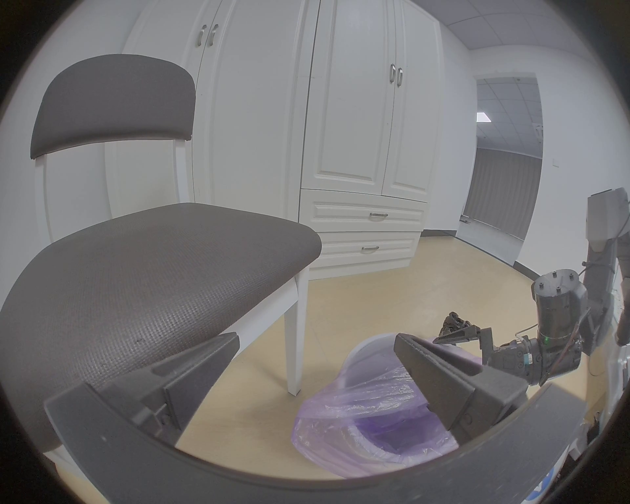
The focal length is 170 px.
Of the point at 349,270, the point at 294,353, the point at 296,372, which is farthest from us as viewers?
the point at 349,270

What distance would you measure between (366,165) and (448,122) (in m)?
1.744

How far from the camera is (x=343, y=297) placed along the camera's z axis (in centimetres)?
76.6

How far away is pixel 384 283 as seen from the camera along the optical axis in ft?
2.911

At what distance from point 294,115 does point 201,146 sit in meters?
0.344

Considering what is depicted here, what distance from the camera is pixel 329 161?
62.6 centimetres

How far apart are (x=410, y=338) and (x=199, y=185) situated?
69.6 centimetres

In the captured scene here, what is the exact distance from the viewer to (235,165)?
526 millimetres

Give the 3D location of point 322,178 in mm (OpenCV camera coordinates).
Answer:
(28, -294, 645)

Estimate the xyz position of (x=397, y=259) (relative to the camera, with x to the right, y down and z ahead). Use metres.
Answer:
(0.520, 0.040, 1.007)

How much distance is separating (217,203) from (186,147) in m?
0.231

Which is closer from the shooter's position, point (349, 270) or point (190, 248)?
point (190, 248)

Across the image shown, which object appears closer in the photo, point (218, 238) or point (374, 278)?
point (218, 238)

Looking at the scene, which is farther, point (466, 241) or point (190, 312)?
point (466, 241)

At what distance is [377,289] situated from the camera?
837mm

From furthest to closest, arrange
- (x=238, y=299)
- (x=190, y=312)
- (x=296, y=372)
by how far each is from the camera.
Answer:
(x=296, y=372)
(x=238, y=299)
(x=190, y=312)

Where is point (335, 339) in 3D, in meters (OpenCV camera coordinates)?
(0.073, 0.302, 0.552)

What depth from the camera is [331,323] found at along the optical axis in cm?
61.9

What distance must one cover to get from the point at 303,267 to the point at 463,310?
991mm

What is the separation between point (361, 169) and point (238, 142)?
0.502 meters

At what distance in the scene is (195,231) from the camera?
0.522 ft

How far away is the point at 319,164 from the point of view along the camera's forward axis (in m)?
0.620

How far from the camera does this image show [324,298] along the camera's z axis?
0.756m
